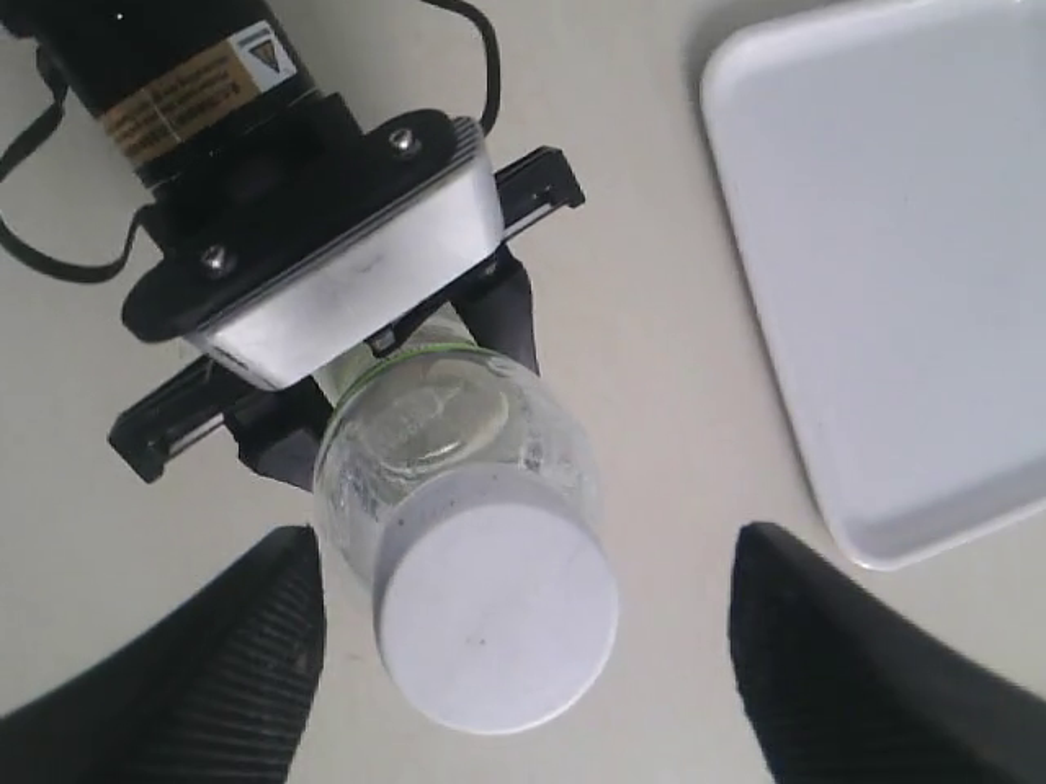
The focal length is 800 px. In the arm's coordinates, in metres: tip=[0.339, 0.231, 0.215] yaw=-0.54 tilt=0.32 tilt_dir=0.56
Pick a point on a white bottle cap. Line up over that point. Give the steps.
White bottle cap: pixel (496, 621)
Where the gripper would land: (525, 574)
Offset right in the picture ≈ -0.005 m
Offset up in the picture ≈ -0.008 m
Picture right, in the arm's axes = (cos(yaw), sin(yaw)) = (cos(-0.54), sin(-0.54)) = (0.858, -0.514)
Picture up, in the arm's axes = (-sin(yaw), cos(yaw)) = (0.514, 0.858)
Move = offset right × picture right + offset up × picture up = -0.005 × (0.858, -0.514) + (-0.008) × (0.514, 0.858) = (-0.008, -0.004) m
Target = tip + move = (0.339, 0.231) + (-0.008, -0.004) = (0.331, 0.227) m
Distance to move = √((-0.008)² + (-0.004)²) = 0.009 m
Already lined up (within 0.02 m)? 0.009 < 0.02, so yes
